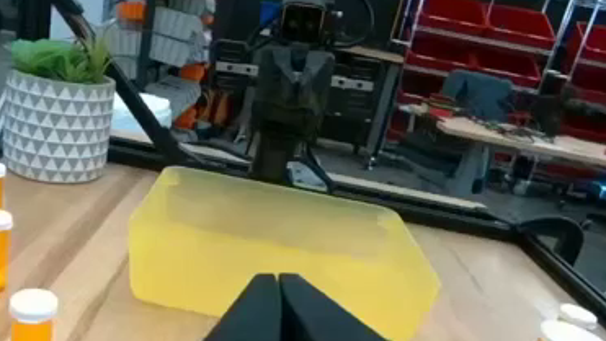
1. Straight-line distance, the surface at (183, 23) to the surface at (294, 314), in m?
2.841 m
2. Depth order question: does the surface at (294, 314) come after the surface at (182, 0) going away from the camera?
No
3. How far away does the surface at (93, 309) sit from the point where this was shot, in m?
0.386 m
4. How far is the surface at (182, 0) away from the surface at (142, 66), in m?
0.427 m
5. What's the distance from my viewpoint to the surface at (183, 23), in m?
2.742 m
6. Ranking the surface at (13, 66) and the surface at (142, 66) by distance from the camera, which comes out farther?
The surface at (142, 66)
